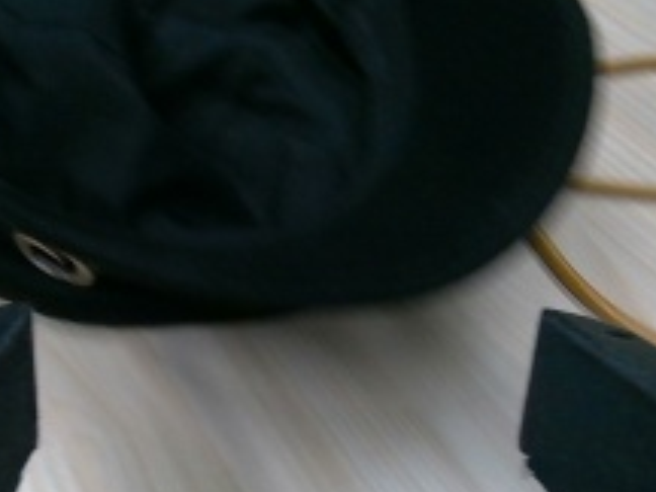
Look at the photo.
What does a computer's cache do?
It keeps frequently used data close at hand so it can be accessed faster.

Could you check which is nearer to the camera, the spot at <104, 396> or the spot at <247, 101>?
spot at <104, 396>

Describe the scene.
A dark fabric item with a curved edge and a metal-rimmed hole fills the upper part of the view, resting over a pale, wood-grained surface. Thin golden-brown strands extend from behind it on the right. Two dark gripper fingers show at the lower left and right edges.

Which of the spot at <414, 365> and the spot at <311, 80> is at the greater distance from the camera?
spot at <311, 80>

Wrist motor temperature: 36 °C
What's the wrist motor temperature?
36 °C

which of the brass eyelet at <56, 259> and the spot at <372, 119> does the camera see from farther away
spot at <372, 119>

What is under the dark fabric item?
A pale wood-grained surface

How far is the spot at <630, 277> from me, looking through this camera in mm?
246

